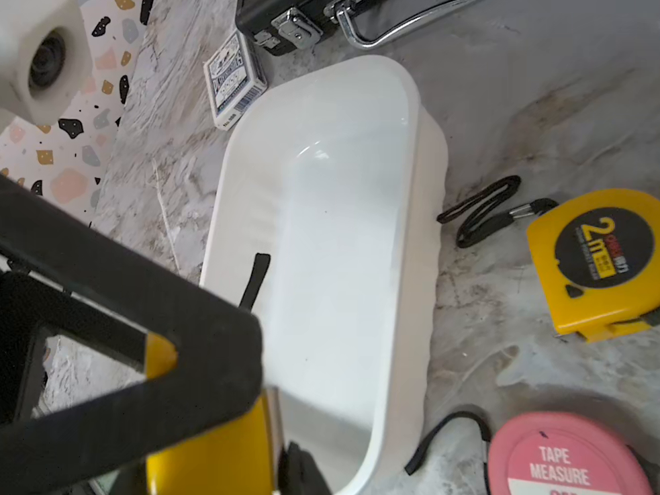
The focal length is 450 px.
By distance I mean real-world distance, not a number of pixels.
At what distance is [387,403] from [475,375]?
69 millimetres

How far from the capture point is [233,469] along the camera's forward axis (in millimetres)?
77

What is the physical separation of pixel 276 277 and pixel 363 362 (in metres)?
0.10

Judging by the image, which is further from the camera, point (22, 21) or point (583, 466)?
point (583, 466)

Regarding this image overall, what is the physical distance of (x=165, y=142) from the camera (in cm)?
55.2

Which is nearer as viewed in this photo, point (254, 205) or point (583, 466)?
point (583, 466)

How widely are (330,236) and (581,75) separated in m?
0.17

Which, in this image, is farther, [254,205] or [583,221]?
[254,205]

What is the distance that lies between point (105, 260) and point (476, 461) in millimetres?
253

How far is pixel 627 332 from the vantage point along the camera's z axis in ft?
0.76

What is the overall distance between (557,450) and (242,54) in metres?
0.40

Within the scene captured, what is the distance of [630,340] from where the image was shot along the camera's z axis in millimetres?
244

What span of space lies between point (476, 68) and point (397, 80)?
7.5cm

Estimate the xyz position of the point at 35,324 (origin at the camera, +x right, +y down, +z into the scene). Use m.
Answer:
(-0.091, 0.023, 0.125)

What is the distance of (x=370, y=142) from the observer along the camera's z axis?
1.151 feet

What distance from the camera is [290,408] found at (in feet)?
1.13

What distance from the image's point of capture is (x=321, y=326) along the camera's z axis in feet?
1.12

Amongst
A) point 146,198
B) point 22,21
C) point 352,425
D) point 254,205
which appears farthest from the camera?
point 146,198

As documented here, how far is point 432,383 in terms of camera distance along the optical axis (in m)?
0.29

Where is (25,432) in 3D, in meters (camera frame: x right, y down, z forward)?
(-0.038, 0.022, 0.050)

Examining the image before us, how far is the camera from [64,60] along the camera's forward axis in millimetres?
123

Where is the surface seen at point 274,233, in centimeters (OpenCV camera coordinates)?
(-5.0, -1.2, 38.6)

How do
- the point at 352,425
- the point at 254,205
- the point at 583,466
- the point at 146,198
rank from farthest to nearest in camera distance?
the point at 146,198 > the point at 254,205 > the point at 352,425 > the point at 583,466
